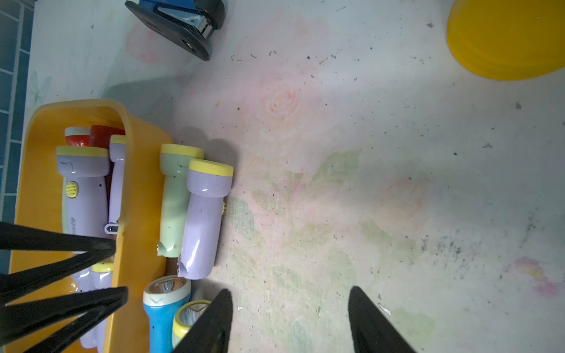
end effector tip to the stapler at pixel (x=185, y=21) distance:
12.1 inches.
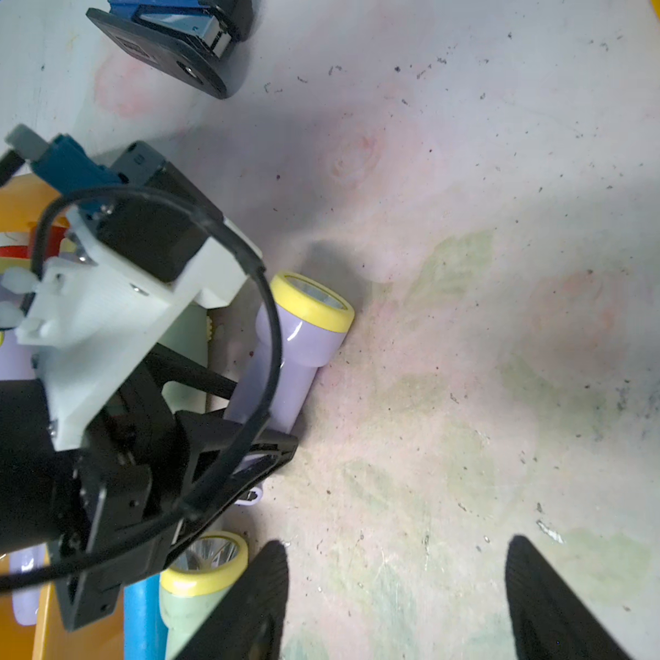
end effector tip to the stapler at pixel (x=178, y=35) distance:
13.2 inches.
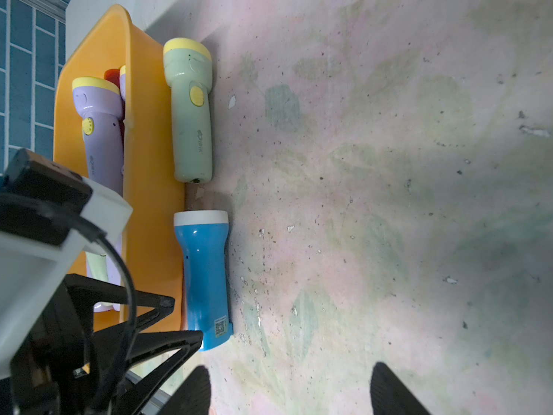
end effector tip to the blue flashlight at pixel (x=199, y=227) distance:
5.9 inches.
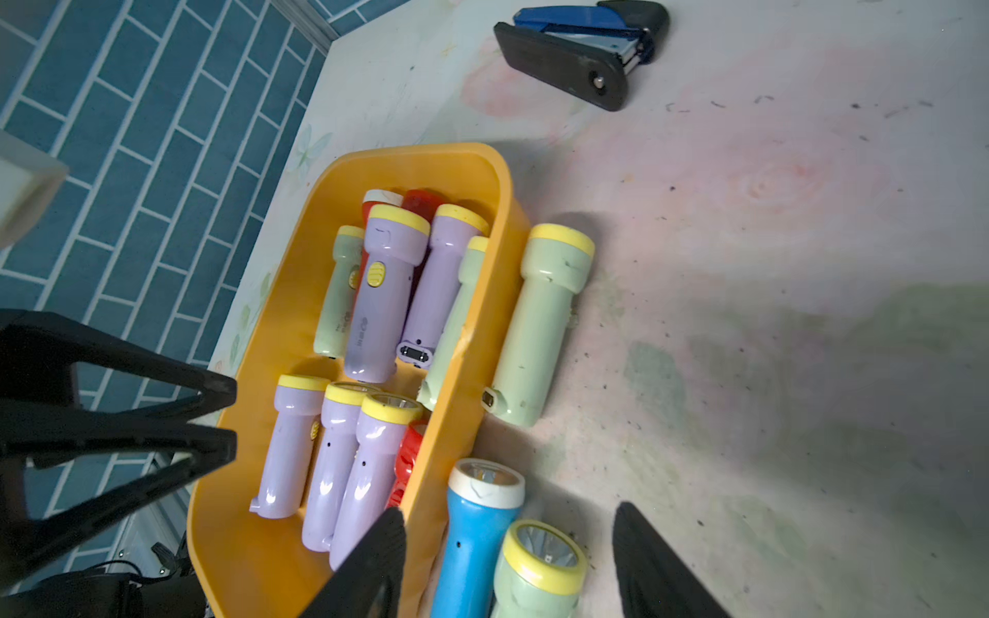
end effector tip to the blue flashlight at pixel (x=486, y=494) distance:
4.3 inches.
